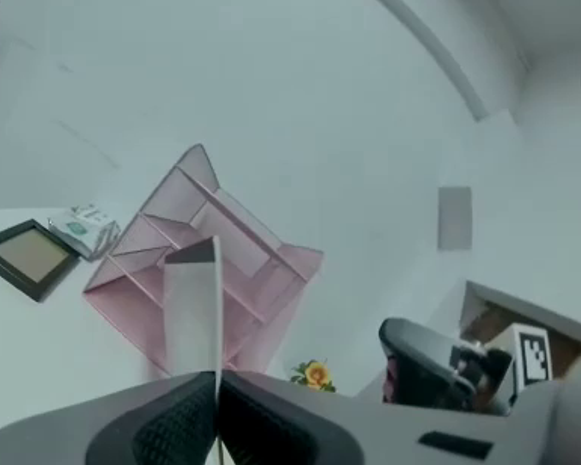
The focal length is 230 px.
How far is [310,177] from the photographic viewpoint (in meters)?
0.689

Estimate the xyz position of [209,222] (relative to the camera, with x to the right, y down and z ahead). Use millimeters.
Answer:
(-211, -30, 574)

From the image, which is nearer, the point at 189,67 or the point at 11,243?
the point at 11,243

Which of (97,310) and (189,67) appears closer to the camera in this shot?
(97,310)

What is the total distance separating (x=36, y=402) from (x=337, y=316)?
0.773m

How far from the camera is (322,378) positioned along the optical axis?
46.2 centimetres

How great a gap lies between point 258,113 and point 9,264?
26.23 inches

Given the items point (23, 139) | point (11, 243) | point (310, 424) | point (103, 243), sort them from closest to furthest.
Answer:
point (310, 424) < point (11, 243) < point (103, 243) < point (23, 139)

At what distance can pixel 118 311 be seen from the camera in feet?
0.864

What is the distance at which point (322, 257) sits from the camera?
315mm

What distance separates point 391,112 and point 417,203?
0.320 m

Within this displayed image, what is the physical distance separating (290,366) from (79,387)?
68.5cm

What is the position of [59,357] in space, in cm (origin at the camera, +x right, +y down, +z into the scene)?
(-22.8, 12.5, 13.0)

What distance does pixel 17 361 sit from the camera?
0.085 meters

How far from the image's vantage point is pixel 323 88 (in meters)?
0.695

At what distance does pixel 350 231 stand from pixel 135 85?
2.575ft

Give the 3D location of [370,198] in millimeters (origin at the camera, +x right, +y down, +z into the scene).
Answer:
(257, -110, 761)

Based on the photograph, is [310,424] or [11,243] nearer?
[310,424]

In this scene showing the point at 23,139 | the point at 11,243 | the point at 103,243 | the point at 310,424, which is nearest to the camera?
the point at 310,424

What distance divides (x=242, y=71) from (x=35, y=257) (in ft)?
2.290

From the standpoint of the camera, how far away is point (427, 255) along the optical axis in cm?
86.2

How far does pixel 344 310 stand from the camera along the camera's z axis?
0.754m

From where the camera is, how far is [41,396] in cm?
8.5
